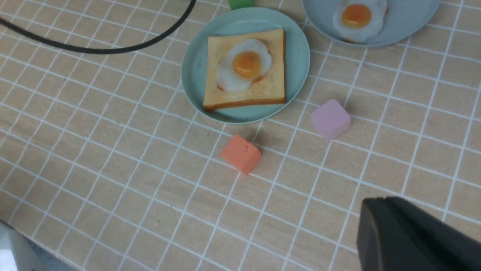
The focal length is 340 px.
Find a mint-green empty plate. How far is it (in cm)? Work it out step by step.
Position in the image: (194, 71)
Edge pixels: (181, 77), (310, 54)
Size in the image = sqrt((310 - 181)**2 + (77 - 54)**2) = 131 px
Actual size ~ 19.1 cm
Depth = focal length * actual size / size in the image = 340 * 19.1 / 131 = 49.6 cm
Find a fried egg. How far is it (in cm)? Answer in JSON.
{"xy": [245, 64], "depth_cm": 46.8}
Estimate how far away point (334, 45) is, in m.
0.500
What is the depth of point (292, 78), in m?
0.488
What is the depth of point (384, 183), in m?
0.415
